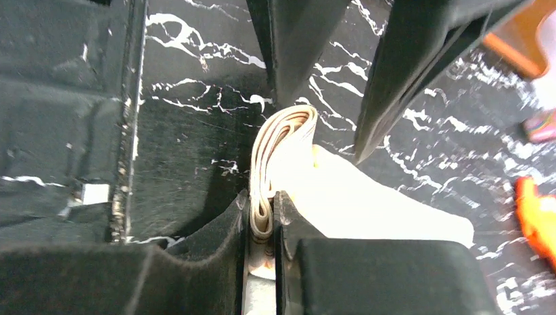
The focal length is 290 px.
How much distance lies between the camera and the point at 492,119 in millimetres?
408

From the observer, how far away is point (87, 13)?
0.552 ft

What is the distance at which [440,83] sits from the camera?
364 mm

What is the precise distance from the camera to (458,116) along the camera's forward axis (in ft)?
1.173

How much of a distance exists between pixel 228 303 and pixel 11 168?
119 millimetres

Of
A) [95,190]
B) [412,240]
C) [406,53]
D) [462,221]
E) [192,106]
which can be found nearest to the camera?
[412,240]

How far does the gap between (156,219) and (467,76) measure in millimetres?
458

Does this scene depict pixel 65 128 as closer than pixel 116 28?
Yes

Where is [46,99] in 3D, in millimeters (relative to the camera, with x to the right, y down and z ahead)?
(-112, -28, 141)

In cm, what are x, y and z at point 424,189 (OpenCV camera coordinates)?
(13.4, 2.9, 26.7)

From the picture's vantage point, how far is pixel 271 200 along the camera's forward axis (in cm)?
13.8

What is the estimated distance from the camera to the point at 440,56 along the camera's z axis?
14.0 cm

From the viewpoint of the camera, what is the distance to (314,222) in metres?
0.162

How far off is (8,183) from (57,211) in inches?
0.84

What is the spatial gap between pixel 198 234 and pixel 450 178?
289 mm

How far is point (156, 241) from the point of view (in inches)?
5.53

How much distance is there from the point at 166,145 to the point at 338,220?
10.8 cm

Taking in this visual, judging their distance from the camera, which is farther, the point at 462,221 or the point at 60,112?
the point at 462,221

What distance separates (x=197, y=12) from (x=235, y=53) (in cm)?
3.8

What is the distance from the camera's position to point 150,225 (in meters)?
0.142

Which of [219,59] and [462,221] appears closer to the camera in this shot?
[219,59]

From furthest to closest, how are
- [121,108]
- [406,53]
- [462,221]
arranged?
[462,221] > [121,108] > [406,53]

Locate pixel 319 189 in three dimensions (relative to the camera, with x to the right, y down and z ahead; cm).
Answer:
(2.5, 1.9, 17.7)
